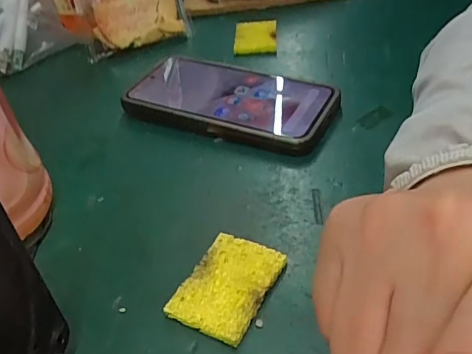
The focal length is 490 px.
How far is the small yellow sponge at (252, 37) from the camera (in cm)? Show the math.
Edges: (234, 39), (276, 39)
Actual span parallel to the image plane ≈ 3.9 cm
Apparent span = 276 − 234 = 42 px
Distance = focal length × actual span ÷ apparent span = 490 × 3.9 ÷ 42 = 45.5 cm
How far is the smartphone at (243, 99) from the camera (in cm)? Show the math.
Edges: (132, 86), (327, 127)
Actual span parallel to the image plane ≈ 15.0 cm
Apparent span = √((327 − 132)² + (127 − 86)²) = 199 px
Distance = focal length × actual span ÷ apparent span = 490 × 15.0 ÷ 199 = 36.9 cm
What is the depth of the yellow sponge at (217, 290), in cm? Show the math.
Edges: (256, 242), (201, 333)
Actual span parallel to the image plane ≈ 5.3 cm
Apparent span = √((256 − 201)² + (333 − 242)²) = 106 px
Distance = focal length × actual span ÷ apparent span = 490 × 5.3 ÷ 106 = 24.5 cm
